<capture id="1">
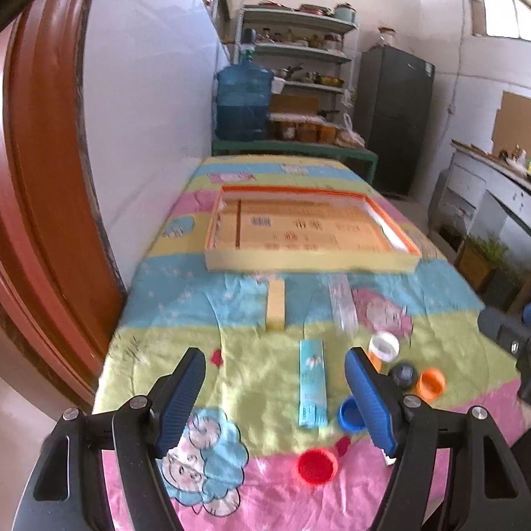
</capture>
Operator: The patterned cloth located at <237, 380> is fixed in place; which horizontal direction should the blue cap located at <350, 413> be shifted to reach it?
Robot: Left
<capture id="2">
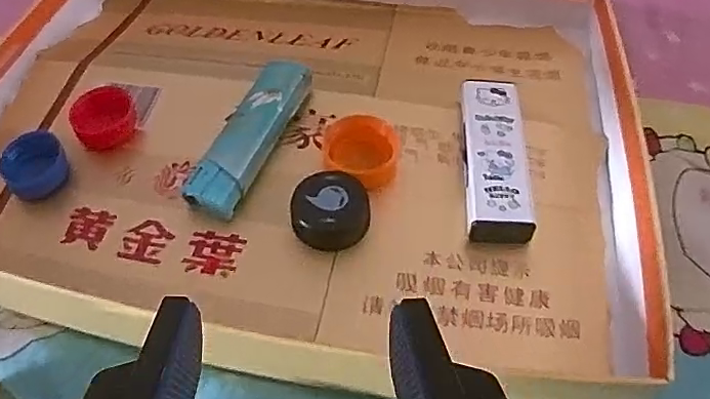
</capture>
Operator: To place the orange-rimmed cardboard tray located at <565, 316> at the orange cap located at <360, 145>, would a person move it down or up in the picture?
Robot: Up
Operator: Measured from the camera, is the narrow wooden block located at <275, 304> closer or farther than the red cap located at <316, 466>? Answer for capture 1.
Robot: Farther
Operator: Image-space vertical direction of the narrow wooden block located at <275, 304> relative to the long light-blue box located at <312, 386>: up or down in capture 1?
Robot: Up
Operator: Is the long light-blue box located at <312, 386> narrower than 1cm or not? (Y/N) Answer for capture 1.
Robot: N
